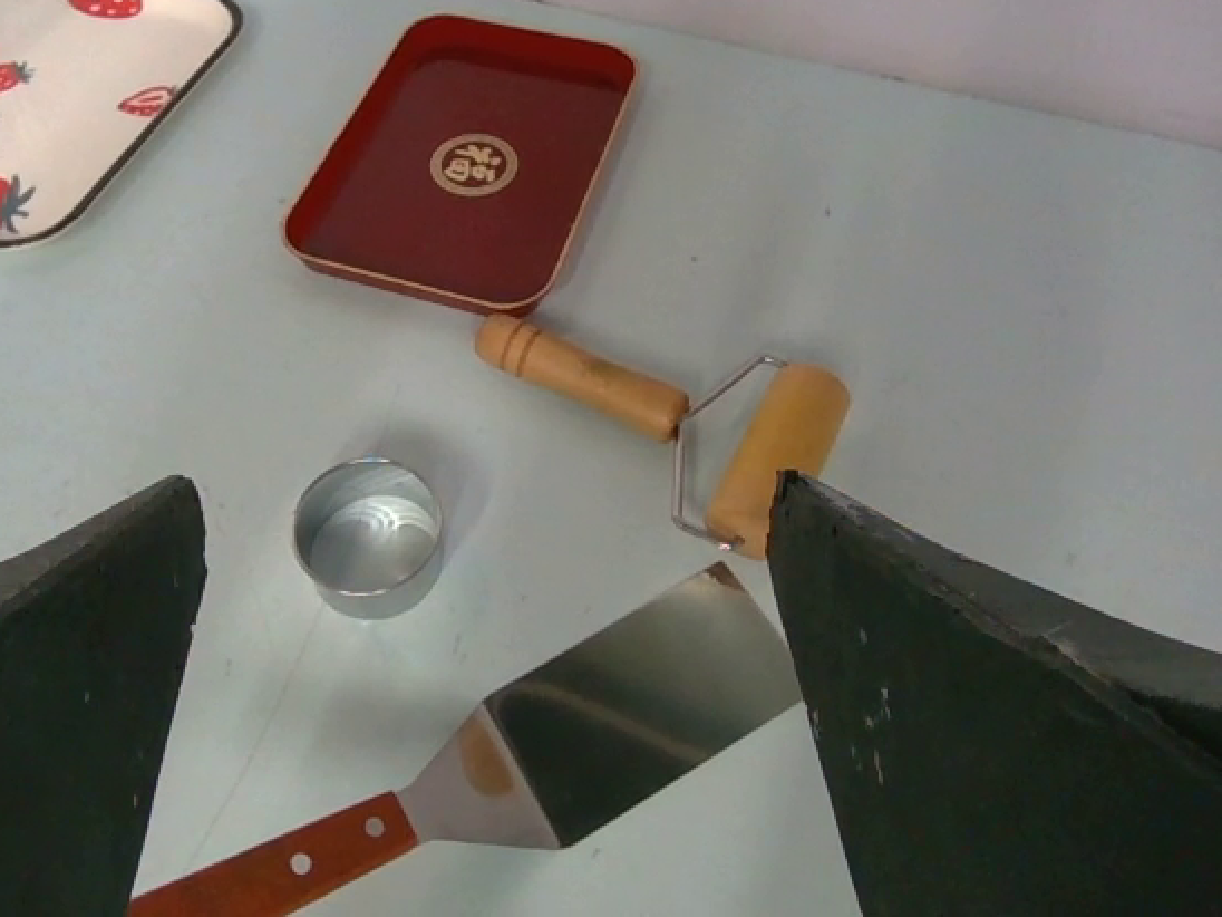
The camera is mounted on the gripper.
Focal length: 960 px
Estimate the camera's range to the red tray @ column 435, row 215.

The camera is 58.8 centimetres from the red tray @ column 435, row 215.

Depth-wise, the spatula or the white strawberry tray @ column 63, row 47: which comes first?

The spatula is nearer.

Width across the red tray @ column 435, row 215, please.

Close to 16.6 centimetres.

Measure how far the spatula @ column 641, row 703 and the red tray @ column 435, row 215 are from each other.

roughly 31.1 centimetres

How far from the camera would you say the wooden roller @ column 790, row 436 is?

Looks like 45.5 centimetres.

